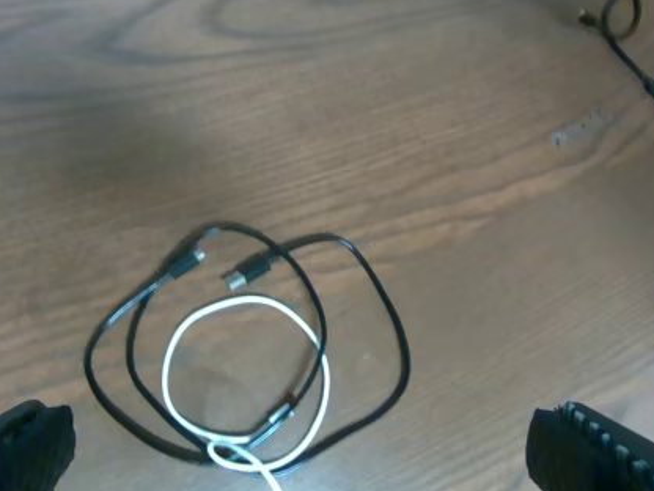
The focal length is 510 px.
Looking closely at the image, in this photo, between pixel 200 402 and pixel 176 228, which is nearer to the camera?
pixel 200 402

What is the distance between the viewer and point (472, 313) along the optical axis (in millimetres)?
410

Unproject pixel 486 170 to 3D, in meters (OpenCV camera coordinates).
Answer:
(0.139, -0.065, 0.454)

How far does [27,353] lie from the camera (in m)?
0.317

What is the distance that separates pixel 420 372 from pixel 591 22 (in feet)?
1.372

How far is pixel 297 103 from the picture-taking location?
424 mm

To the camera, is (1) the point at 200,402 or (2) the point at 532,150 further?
(2) the point at 532,150

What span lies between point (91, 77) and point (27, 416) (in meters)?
0.363

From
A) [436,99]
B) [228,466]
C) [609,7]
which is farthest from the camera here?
[609,7]

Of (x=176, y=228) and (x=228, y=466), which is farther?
(x=176, y=228)

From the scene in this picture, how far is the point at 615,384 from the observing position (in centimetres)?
42.6

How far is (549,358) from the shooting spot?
1.368 feet

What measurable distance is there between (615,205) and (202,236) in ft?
1.233

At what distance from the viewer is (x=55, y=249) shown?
0.340 m

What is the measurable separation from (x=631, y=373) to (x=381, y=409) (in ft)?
0.739

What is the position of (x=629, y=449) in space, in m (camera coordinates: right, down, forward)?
(0.043, 0.029, 0.075)

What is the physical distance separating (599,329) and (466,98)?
232 mm

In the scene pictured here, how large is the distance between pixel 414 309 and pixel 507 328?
0.264 feet

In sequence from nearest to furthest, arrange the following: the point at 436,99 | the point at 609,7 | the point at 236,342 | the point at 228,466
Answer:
the point at 228,466 < the point at 236,342 < the point at 436,99 < the point at 609,7

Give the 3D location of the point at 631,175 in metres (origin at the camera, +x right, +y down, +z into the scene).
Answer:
(0.289, -0.067, 0.498)

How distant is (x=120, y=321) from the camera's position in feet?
1.107

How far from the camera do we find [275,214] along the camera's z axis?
390 mm

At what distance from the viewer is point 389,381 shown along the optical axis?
37.6cm
